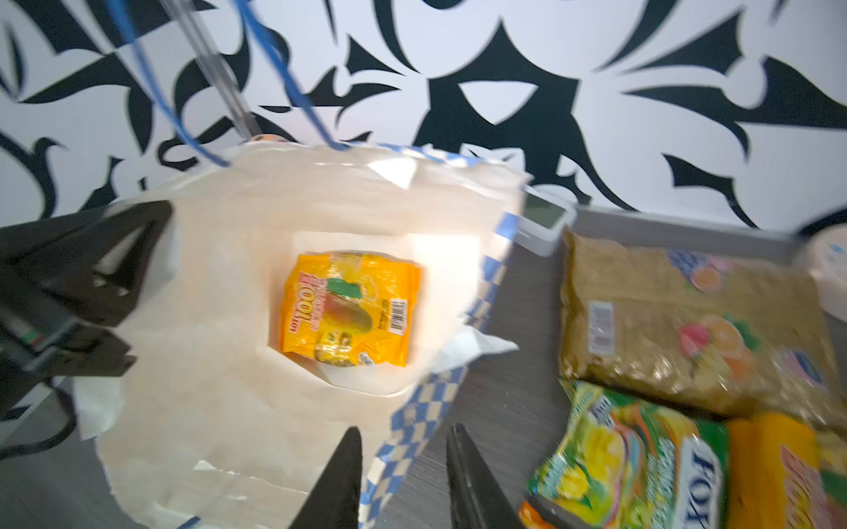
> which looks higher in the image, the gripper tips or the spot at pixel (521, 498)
the gripper tips
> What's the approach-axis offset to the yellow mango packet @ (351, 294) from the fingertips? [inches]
11.4
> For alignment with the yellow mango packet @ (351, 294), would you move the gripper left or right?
left
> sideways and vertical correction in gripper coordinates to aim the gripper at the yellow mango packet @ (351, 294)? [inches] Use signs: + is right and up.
-2.8, -5.1
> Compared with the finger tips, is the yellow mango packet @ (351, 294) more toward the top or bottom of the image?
top
